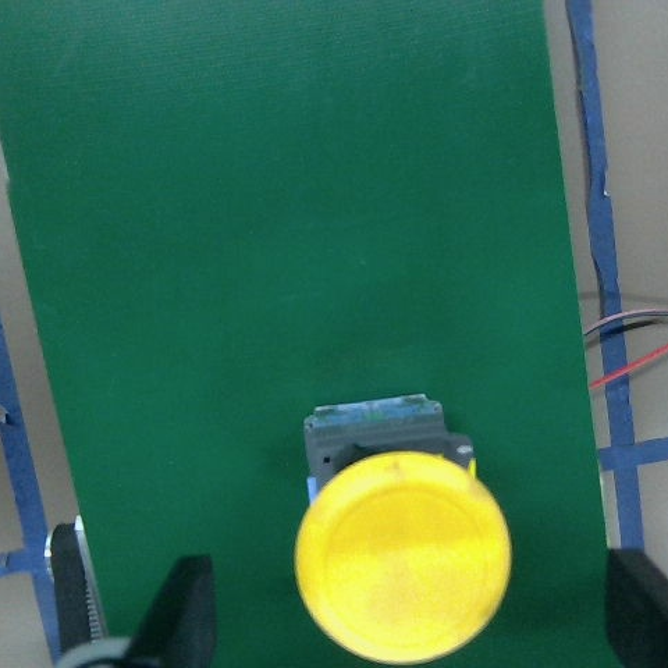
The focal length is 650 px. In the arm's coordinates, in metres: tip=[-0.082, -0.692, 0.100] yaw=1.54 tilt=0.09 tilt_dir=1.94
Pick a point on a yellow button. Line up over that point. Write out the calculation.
Yellow button: pixel (402, 550)
Going straight down, the gripper lands at: (405, 567)
Gap right in the image ≈ -0.003 m
Gap up in the image ≈ 0.012 m
Image right, in the arm's axes = (cos(yaw), sin(yaw)) = (cos(1.54), sin(1.54)) = (0.031, 1.000)
Image up, in the arm's axes = (-sin(yaw), cos(yaw)) = (-1.000, 0.031)
Move = gap right · image right + gap up · image up = -0.003 · (0.031, 1.000) + 0.012 · (-1.000, 0.031) = (-0.012, -0.003) m
Target = tip + move = (-0.082, -0.692) + (-0.012, -0.003) = (-0.094, -0.695) m
Length of the move = √((-0.012)² + (-0.003)²) = 0.012 m
Lined up before moving (within 0.02 m)? 0.012 < 0.02, so yes
